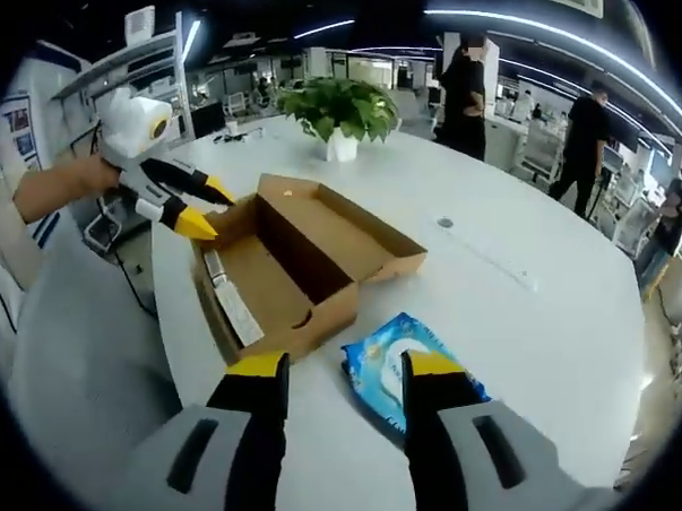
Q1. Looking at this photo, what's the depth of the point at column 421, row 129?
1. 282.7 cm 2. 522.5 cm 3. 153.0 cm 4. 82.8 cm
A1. 1.

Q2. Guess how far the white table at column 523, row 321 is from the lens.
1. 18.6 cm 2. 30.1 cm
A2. 2.

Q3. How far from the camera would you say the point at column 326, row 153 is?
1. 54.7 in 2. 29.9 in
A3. 2.

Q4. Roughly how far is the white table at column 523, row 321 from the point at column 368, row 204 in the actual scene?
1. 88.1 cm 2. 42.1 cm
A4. 2.

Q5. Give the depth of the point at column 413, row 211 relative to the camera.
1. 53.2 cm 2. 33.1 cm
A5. 1.

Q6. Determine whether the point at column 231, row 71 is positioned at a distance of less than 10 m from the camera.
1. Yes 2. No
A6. 1.

